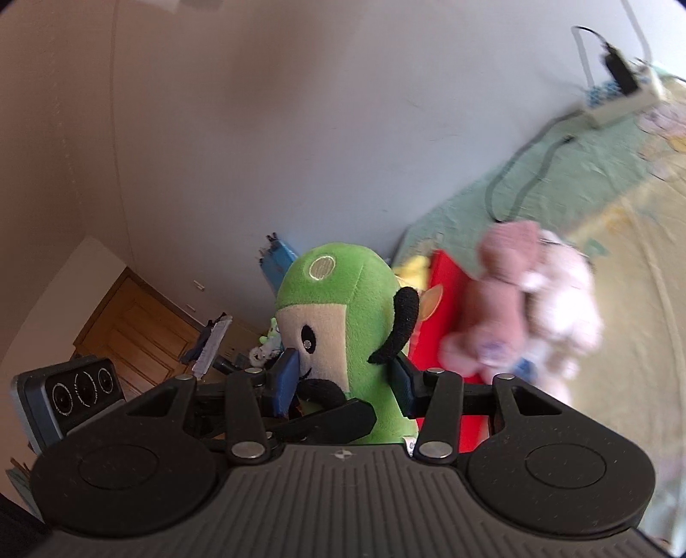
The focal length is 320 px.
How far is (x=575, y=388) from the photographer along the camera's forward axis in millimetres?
219

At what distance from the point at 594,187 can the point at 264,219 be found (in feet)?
3.276

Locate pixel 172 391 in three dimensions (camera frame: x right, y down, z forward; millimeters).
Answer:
(-49, 32, 77)

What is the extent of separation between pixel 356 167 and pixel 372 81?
24.2 cm

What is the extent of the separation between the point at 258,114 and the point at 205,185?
44.4cm

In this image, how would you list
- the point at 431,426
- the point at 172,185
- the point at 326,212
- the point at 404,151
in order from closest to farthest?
the point at 431,426
the point at 404,151
the point at 326,212
the point at 172,185

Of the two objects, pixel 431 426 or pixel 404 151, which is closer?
pixel 431 426

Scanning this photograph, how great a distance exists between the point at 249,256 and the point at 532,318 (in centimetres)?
124.9

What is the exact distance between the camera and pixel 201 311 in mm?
2281

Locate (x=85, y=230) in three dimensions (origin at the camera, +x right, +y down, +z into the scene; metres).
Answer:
(-2.391, -0.449, 2.196)

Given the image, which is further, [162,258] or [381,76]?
[162,258]

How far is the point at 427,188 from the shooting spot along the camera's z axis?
2.453 ft

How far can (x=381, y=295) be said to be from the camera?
137 millimetres

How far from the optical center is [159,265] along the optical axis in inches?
76.59

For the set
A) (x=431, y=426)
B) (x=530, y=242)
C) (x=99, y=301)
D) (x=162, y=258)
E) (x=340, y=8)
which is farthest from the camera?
(x=99, y=301)

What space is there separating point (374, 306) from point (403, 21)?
1.984 ft

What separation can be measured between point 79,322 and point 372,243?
2.692 m

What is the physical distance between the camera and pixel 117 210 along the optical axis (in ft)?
5.282

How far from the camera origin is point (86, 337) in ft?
6.839

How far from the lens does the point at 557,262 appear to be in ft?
0.810

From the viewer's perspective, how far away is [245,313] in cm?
186.0

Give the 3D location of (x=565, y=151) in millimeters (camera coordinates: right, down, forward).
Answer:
(374, -217, 417)
